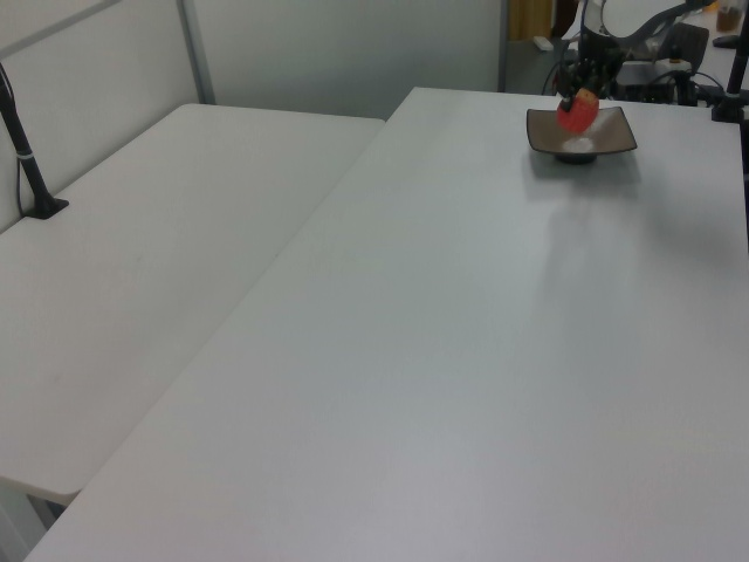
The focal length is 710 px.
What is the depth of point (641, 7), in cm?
105.3
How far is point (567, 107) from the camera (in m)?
1.374
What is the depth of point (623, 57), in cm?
133.7
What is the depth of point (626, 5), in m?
1.065
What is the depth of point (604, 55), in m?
1.269
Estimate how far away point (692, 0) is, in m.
1.001
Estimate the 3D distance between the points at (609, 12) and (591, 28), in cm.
15.1
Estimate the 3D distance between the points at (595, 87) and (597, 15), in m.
0.199
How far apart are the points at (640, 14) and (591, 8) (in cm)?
17.5
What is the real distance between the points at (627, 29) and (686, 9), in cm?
9.0
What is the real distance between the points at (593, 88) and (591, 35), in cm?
15.8
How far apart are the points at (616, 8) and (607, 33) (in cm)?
4.3
